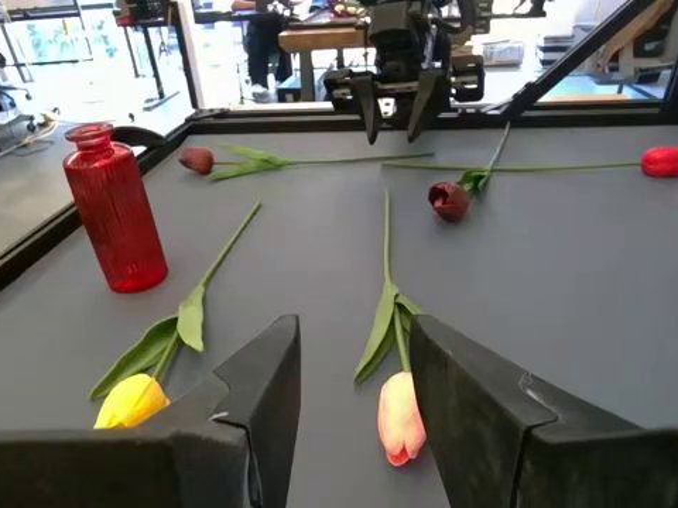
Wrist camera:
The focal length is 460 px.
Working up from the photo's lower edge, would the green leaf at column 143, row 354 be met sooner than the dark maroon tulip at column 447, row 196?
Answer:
Yes
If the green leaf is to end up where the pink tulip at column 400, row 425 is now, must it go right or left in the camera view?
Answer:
Right
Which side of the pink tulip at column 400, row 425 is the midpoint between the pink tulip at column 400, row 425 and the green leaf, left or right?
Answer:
Left
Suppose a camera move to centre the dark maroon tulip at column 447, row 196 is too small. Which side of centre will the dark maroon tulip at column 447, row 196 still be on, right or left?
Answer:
Right
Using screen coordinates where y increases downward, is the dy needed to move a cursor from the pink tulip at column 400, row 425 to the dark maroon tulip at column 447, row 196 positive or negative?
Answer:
Negative
